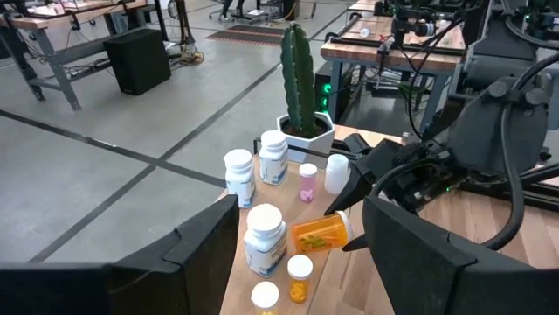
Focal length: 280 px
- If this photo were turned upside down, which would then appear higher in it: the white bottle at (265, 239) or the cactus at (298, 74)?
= the white bottle
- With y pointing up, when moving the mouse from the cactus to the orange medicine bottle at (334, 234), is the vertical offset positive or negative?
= negative
